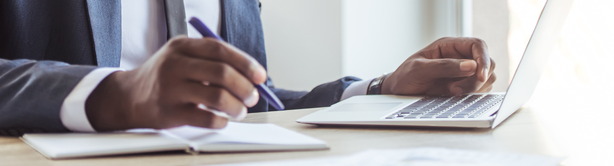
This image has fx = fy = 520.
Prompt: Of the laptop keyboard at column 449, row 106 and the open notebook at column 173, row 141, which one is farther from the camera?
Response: The laptop keyboard.

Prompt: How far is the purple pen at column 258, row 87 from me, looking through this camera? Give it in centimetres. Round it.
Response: 44 centimetres.

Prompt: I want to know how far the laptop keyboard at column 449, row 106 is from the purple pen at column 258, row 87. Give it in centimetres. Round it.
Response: 35 centimetres.

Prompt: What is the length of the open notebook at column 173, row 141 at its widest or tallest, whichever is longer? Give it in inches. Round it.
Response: 10 inches.

